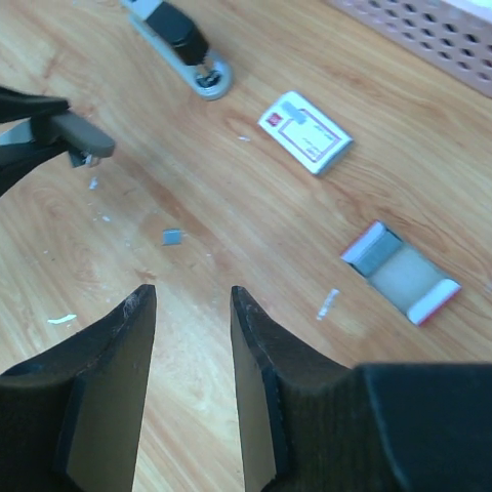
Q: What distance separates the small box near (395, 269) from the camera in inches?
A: Somewhere near 11.1 inches.
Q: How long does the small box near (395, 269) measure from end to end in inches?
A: Around 2.7 inches, longest side.
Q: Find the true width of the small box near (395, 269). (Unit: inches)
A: Just about 1.5 inches.
